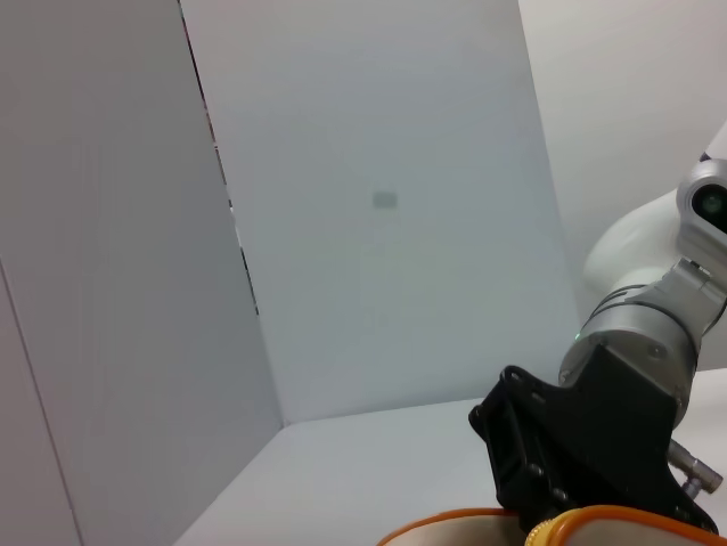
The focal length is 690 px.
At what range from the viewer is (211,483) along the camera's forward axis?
743 millimetres

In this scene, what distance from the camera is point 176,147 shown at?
31.78 inches

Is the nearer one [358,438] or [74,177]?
[74,177]

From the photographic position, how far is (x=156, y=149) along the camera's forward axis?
0.767m

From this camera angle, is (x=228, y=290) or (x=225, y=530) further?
(x=228, y=290)

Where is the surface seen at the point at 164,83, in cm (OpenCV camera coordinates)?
(-23.1, -22.0, 81.1)

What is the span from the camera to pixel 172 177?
789 mm

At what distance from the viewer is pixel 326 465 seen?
2.514 ft

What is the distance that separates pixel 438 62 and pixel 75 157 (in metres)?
0.428

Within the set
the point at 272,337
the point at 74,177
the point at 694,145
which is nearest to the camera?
the point at 74,177

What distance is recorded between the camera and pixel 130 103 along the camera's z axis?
733 mm

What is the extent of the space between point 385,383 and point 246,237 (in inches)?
10.50

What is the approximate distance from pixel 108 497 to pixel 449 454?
33.2 centimetres

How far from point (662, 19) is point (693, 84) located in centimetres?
8.0

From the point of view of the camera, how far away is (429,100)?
84.1 cm

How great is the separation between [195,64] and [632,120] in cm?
53.8

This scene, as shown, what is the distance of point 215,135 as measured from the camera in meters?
0.903

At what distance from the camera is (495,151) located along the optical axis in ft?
2.745

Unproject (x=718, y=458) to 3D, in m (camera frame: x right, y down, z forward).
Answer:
(0.297, 0.156, 0.589)

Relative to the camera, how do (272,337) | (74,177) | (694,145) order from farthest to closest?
1. (272,337)
2. (694,145)
3. (74,177)

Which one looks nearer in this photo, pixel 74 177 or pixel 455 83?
pixel 74 177

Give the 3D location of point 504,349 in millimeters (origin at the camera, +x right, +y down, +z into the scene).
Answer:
(176, 96, 873)

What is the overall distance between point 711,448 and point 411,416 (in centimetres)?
34.8
